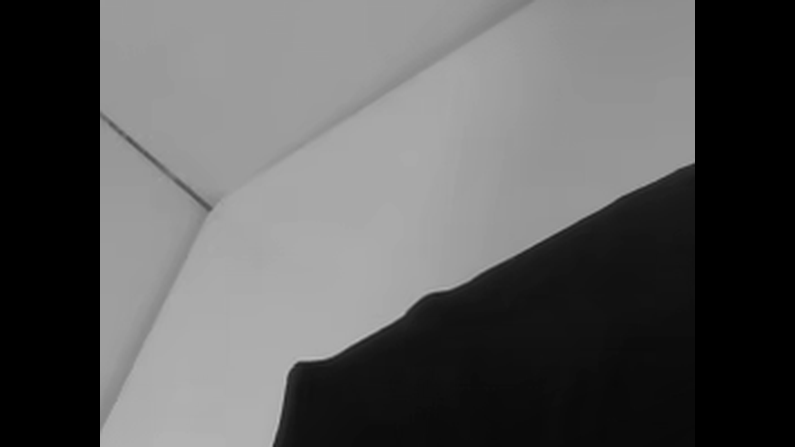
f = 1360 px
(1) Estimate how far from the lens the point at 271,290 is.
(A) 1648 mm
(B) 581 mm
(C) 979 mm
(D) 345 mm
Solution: (C)
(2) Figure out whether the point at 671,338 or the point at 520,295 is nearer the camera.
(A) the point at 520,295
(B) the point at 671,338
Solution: (B)
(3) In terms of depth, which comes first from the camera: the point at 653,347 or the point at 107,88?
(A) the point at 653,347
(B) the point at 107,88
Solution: (A)
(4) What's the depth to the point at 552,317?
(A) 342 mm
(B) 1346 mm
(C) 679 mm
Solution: (C)
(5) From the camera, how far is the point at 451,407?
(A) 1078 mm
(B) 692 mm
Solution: (B)
